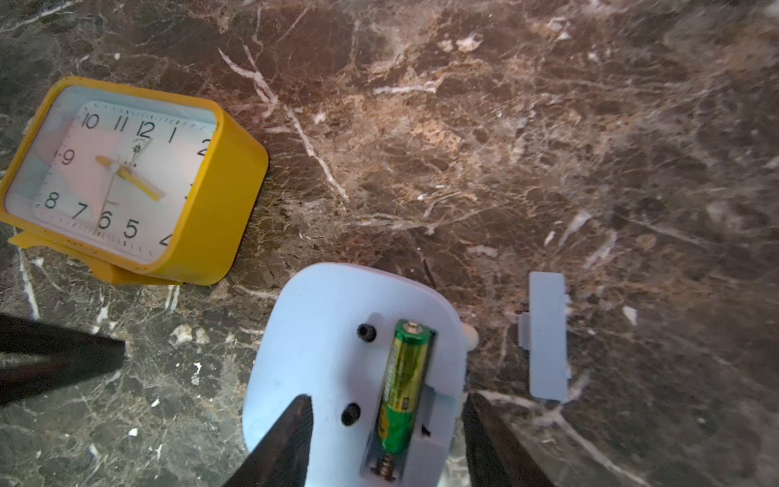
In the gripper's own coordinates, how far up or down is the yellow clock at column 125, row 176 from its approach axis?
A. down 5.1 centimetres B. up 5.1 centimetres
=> B
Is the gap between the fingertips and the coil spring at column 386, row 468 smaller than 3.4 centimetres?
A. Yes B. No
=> A
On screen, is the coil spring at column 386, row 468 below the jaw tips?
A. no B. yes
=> B
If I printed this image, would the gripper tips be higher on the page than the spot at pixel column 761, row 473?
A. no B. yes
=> B
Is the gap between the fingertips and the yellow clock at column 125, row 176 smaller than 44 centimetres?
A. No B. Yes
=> B
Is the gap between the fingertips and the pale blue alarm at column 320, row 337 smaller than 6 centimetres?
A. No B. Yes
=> B
